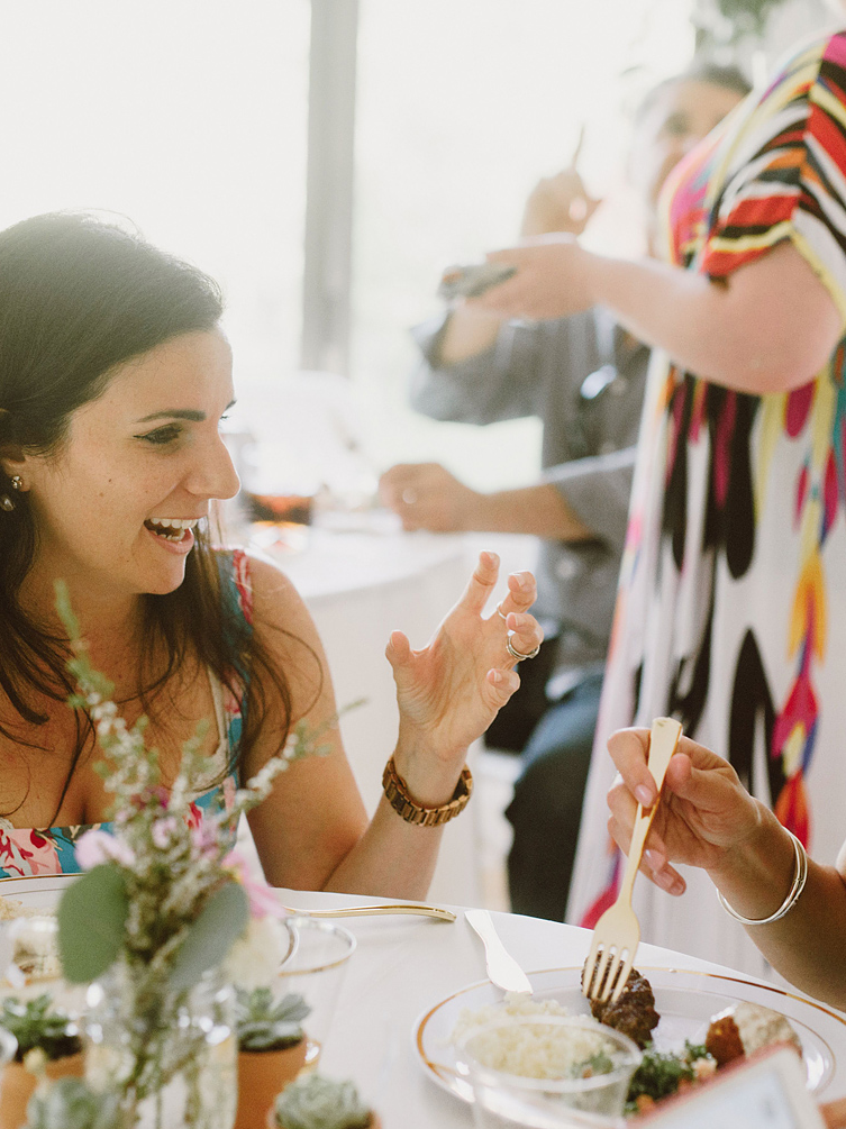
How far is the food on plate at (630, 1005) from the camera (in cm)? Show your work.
Edges: (636, 970), (644, 1048)
Actual size ≈ 5.4 cm
Apparent size = sqrt((644 - 636)^2 + (1048 - 970)^2) = 78 px
Focal length ≈ 1450 px
Depth = focal length * actual size / apparent size = 1450 * 5.4 / 78 = 100.4 cm
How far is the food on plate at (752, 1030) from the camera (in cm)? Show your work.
Edges: (704, 1046), (792, 1027)
Actual size ≈ 5.8 cm
Apparent size = sqrt((792 - 704)^2 + (1046 - 1027)^2) = 90 px
Depth = focal length * actual size / apparent size = 1450 * 5.8 / 90 = 93.4 cm
